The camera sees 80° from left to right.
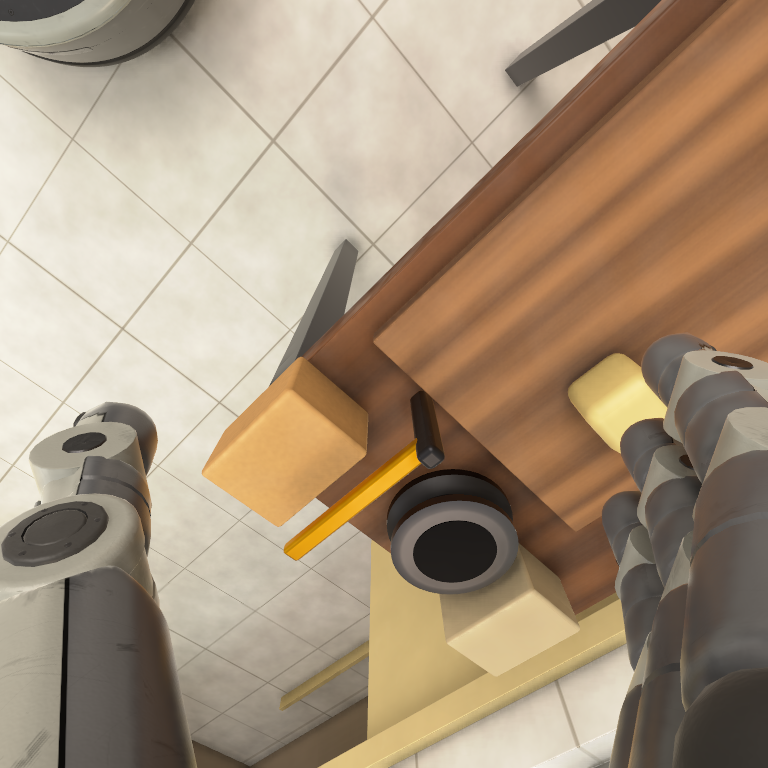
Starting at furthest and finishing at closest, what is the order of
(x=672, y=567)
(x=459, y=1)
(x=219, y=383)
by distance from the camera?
(x=219, y=383), (x=459, y=1), (x=672, y=567)

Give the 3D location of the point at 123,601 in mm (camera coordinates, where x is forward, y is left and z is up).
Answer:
(80, 46, -38)

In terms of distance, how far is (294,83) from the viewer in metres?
0.989

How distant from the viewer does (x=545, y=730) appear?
590 millimetres

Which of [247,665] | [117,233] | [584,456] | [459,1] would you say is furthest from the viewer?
[247,665]

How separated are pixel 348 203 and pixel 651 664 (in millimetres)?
1133

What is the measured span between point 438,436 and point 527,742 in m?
0.563

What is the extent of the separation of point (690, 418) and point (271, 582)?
178.8 cm

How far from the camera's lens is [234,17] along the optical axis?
3.074 ft

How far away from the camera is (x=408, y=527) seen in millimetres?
380

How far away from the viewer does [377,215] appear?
3.642ft

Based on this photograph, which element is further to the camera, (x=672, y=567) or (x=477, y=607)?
(x=477, y=607)

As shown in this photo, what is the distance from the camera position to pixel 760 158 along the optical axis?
0.913ft

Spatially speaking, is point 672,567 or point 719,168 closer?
point 672,567

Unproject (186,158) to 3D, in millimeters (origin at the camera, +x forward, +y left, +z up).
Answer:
(1051, 455, 520)

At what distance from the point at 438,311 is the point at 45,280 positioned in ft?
4.151

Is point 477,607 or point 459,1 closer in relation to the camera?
point 477,607

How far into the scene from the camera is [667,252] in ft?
0.994

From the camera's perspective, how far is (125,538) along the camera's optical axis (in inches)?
3.62

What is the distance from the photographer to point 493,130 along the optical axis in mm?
1031

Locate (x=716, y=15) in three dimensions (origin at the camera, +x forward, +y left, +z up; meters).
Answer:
(0.253, -0.184, 0.204)

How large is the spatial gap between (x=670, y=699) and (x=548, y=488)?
336mm
